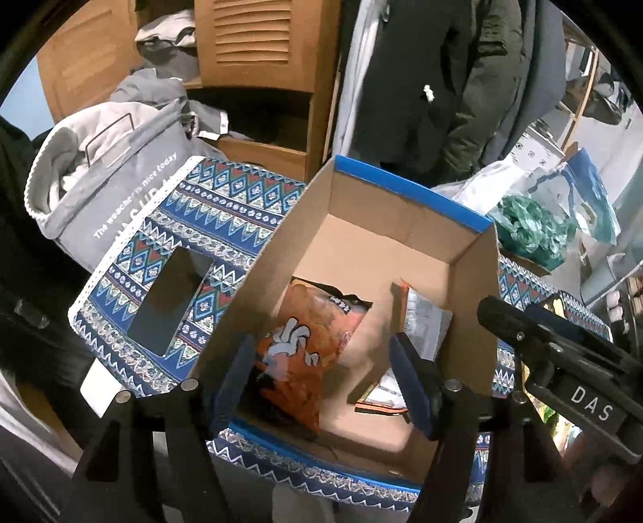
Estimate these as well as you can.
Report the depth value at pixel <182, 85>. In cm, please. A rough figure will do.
Somewhere near 51 cm.
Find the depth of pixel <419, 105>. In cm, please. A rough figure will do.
About 41 cm from the camera.
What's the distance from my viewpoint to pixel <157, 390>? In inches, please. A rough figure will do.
8 in from the camera.
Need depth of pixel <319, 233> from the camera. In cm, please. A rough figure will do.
Maybe 36 cm.
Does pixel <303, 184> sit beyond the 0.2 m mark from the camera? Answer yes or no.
Yes
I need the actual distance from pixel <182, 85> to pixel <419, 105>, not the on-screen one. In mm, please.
Roughly 677 mm in a straight line.
